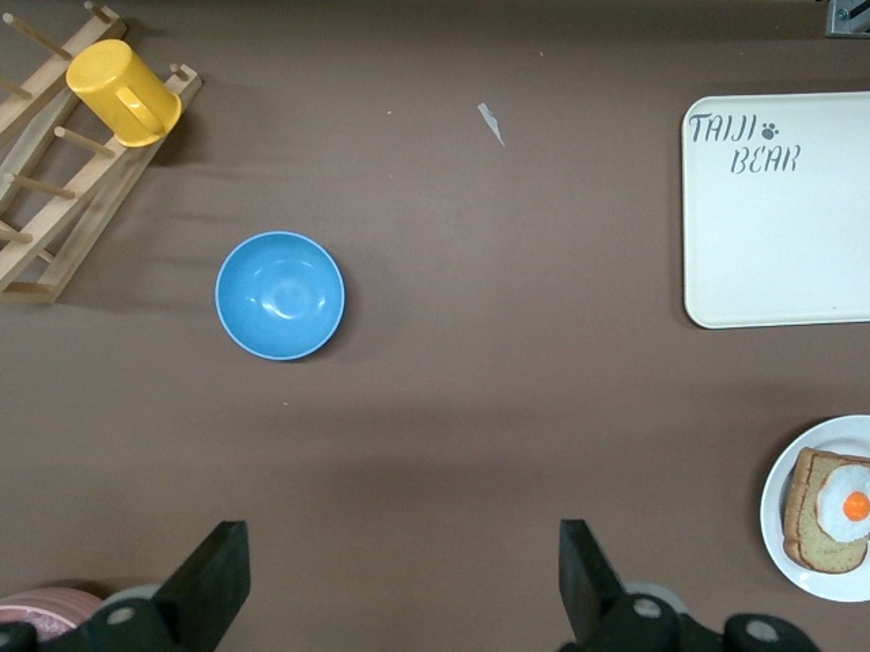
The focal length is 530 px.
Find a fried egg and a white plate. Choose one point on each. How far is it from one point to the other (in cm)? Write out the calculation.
Fried egg: at (844, 495), depth ≈ 59.4 cm
White plate: at (844, 435), depth ≈ 60.7 cm
Offset in the image plane ≈ 6.6 cm
Depth offset = 60.7 − 59.4 = 1.3 cm
Total distance = √(offset in the image plane² + depth offset²) = √(6.6² + 1.3²) = 6.7 cm
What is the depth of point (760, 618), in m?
0.096
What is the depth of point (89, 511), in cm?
60.8
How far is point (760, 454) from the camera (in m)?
0.627
